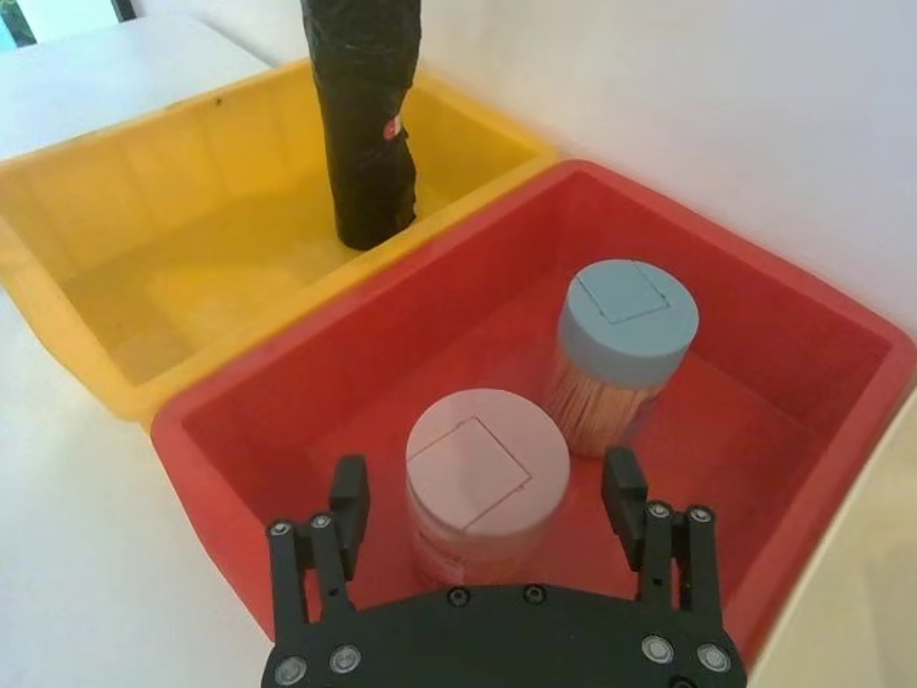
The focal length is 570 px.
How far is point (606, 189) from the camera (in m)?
0.284
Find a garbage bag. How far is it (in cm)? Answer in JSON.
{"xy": [364, 42], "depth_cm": 24.0}
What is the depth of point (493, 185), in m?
0.278
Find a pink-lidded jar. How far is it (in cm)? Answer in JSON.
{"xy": [489, 457], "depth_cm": 16.8}
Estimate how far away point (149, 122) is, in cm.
29.8
